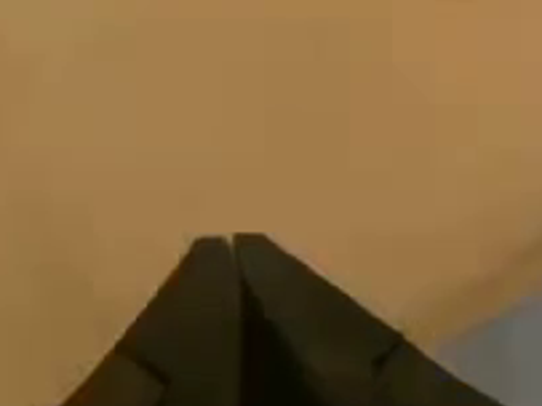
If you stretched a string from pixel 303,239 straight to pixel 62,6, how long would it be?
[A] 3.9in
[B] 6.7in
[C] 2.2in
C
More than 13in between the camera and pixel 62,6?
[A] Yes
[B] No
B
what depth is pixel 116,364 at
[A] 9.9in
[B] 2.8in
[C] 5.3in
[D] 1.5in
B
